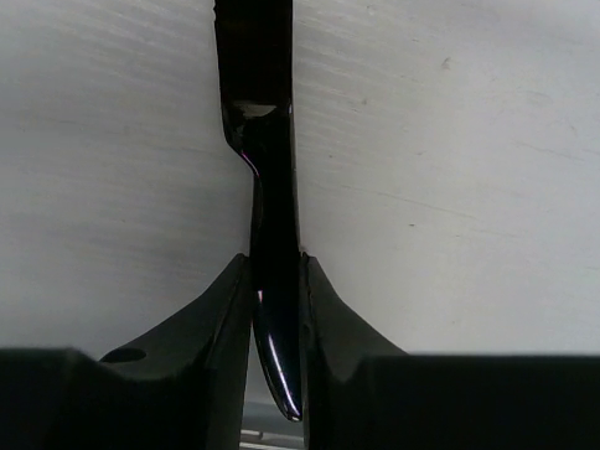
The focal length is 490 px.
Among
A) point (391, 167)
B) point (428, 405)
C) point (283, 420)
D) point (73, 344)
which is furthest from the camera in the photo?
point (283, 420)

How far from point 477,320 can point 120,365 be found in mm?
139

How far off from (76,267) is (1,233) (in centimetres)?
2.3

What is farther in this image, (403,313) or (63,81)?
(403,313)

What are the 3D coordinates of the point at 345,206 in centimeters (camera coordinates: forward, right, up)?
(14.6, 1.4, 0.6)

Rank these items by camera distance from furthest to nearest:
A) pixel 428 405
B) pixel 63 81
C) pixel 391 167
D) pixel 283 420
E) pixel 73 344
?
pixel 283 420
pixel 73 344
pixel 391 167
pixel 63 81
pixel 428 405

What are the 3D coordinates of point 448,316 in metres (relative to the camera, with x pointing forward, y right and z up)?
(0.172, 0.052, -0.032)

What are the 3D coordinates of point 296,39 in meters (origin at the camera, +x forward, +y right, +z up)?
(0.122, -0.001, 0.047)

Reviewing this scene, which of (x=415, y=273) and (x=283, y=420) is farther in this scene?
(x=283, y=420)

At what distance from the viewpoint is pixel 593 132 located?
0.142 m

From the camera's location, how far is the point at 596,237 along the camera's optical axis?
0.161 meters

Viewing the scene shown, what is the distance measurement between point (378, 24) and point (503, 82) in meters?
0.039

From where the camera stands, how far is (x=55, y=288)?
0.496 ft

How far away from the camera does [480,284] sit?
0.166 meters

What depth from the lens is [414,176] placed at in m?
0.144

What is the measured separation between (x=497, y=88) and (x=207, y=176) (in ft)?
0.277

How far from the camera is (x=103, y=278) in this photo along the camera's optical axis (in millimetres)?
151

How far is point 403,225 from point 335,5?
6.8cm

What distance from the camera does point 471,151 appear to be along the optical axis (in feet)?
0.464

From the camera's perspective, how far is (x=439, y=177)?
0.145 m

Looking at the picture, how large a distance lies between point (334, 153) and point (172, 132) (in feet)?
0.147

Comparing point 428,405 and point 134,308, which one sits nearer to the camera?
point 428,405

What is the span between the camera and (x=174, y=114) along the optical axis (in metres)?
0.128
